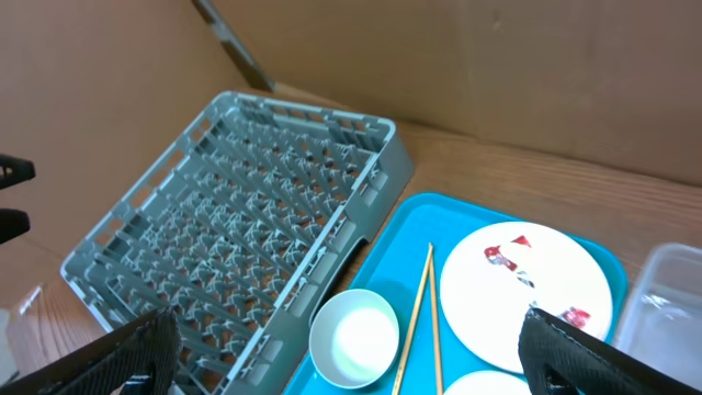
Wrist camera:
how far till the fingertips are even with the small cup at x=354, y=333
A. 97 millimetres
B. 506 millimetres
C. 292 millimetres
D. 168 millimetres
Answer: C
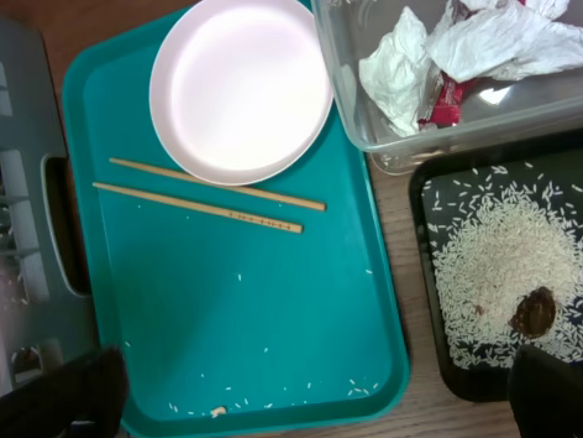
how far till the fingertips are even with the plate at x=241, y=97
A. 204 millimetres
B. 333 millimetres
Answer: B
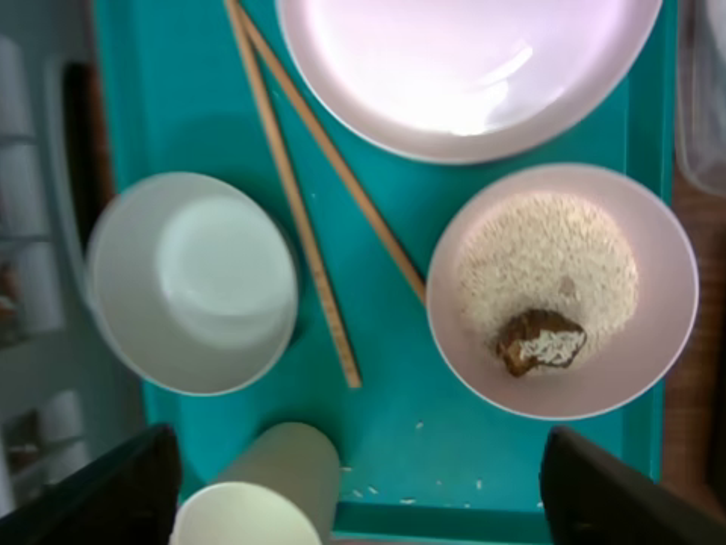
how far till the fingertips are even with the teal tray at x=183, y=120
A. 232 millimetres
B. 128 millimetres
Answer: A
